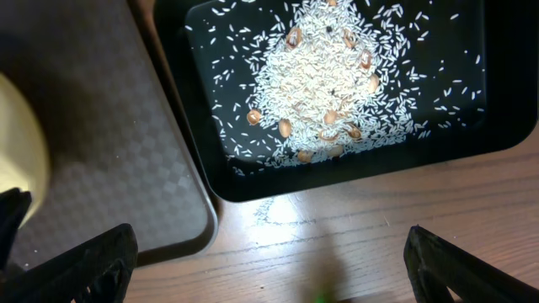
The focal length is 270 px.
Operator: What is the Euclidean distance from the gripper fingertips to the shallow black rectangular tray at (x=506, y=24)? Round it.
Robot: I estimate 26 cm.
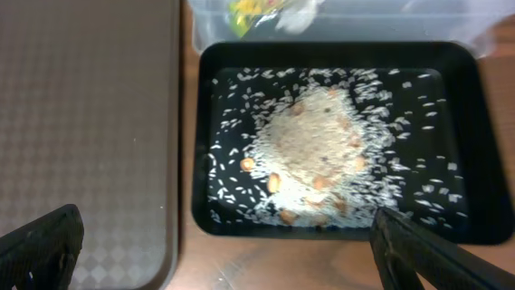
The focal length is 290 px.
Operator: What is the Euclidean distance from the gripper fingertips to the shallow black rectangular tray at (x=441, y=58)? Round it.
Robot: I estimate 32 cm.
